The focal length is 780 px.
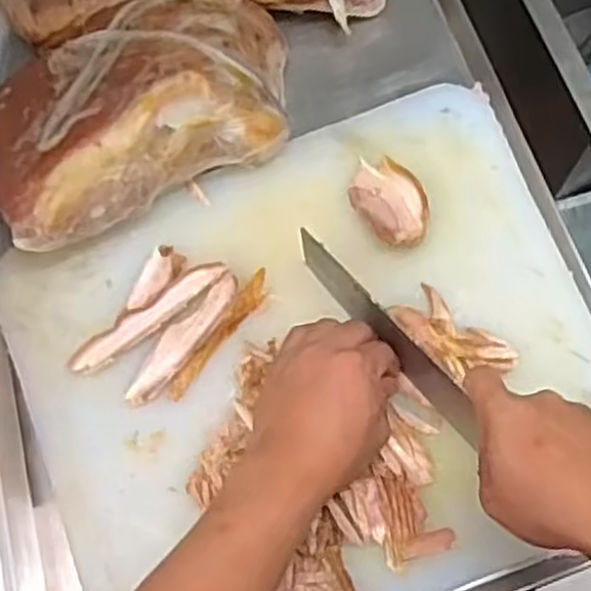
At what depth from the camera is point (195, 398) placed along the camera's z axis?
555 mm

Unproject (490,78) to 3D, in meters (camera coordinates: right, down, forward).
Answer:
(0.154, -0.169, 0.621)

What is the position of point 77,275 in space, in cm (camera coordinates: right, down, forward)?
(-15.5, -1.3, 58.1)

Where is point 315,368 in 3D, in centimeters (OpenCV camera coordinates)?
(1.3, 4.4, 46.6)

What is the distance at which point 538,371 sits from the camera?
0.535 metres

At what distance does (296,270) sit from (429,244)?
9.8 cm

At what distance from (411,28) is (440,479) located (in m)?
0.364

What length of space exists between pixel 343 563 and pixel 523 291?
228 mm

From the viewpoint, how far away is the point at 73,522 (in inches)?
20.97

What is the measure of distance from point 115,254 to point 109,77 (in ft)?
0.393

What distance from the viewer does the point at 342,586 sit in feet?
1.633

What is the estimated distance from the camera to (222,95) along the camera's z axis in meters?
0.542

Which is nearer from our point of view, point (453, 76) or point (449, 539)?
point (449, 539)

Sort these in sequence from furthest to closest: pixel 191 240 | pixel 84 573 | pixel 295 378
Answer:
pixel 191 240 → pixel 84 573 → pixel 295 378

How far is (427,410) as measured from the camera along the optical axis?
0.532m

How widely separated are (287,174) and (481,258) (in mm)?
156

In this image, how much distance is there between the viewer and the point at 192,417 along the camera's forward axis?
55.1cm

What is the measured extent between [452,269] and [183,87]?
219 mm

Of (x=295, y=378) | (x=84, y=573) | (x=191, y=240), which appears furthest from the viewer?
(x=191, y=240)

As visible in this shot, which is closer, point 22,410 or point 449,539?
point 449,539

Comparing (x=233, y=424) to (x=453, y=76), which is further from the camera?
(x=453, y=76)

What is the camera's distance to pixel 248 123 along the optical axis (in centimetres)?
55.8

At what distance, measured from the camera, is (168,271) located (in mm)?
570
